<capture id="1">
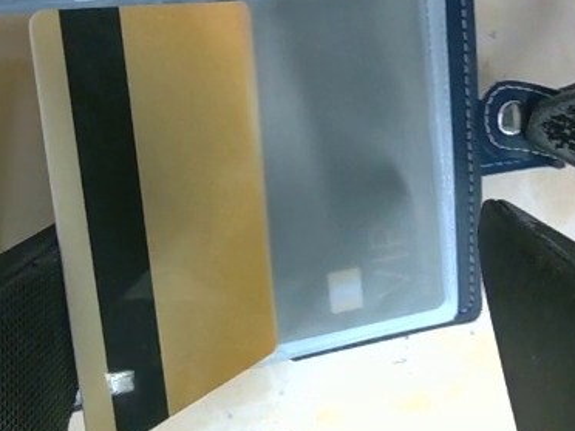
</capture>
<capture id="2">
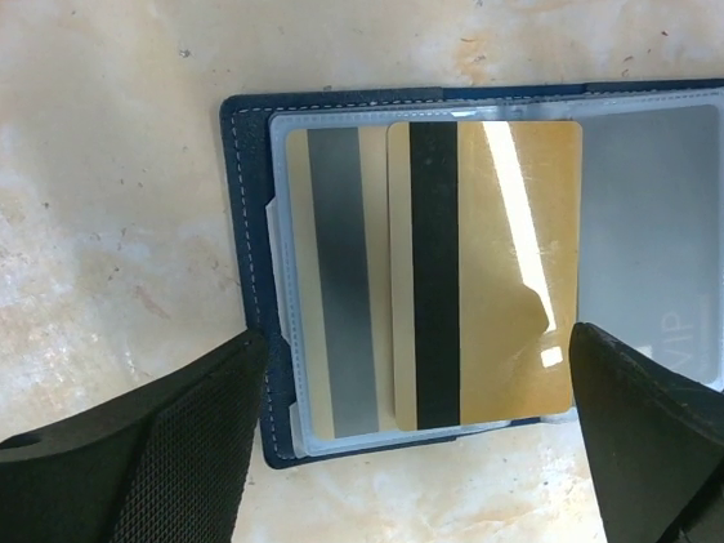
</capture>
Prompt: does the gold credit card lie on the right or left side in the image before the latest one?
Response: left

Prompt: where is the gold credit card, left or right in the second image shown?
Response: right

